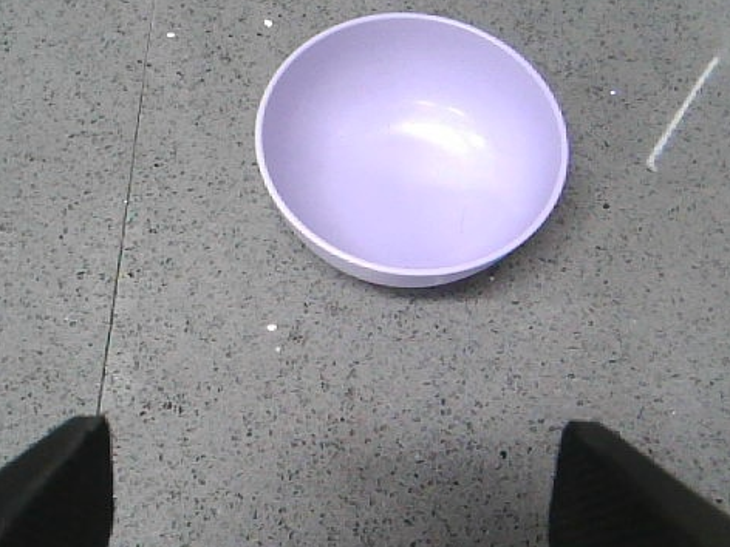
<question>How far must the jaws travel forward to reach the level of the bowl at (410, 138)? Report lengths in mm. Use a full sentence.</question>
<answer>The axial distance from the jaws to the bowl at (410, 138) is 274 millimeters.</answer>
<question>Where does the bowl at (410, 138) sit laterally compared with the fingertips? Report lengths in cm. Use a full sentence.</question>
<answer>The TCP must translate sideways to align with the bowl at (410, 138), by 3.8 centimeters to the right.</answer>
